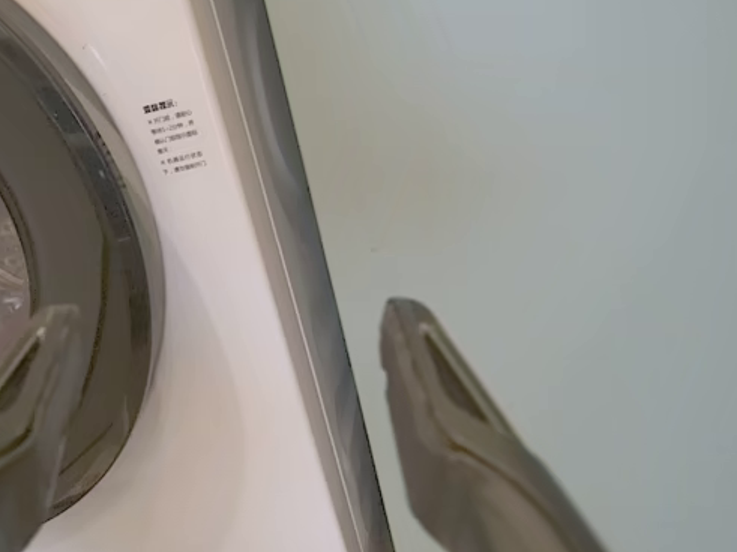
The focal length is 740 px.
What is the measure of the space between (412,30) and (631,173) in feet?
0.526

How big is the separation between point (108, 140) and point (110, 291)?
0.098 meters

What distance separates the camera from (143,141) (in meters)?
0.441

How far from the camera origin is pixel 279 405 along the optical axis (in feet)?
1.777

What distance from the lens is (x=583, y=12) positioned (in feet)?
1.407

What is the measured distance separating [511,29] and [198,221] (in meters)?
0.222

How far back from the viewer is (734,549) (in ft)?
2.059

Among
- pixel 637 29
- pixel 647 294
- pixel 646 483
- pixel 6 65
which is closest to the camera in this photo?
pixel 6 65

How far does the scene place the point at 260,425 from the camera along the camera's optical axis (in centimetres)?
55.0

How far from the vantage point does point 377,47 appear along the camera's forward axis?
42.9cm

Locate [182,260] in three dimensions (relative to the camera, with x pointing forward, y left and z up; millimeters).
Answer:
(483, 125, 10)

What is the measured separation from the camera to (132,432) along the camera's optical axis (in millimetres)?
555

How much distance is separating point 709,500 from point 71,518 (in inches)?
19.36

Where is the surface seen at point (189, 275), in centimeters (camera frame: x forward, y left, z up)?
(48.8, 12.0, 0.0)

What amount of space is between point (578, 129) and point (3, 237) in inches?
14.86

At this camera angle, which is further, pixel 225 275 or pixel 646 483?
pixel 646 483

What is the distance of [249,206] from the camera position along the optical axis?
46.7cm

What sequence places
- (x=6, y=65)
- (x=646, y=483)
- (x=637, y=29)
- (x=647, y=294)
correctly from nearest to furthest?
(x=6, y=65)
(x=637, y=29)
(x=647, y=294)
(x=646, y=483)

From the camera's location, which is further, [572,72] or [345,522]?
[345,522]

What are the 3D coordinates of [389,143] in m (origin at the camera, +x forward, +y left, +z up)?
(0.457, -0.012, 0.082)

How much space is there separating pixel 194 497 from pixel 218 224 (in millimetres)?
242

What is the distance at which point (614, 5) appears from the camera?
0.428 meters

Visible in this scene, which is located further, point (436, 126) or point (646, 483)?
point (646, 483)
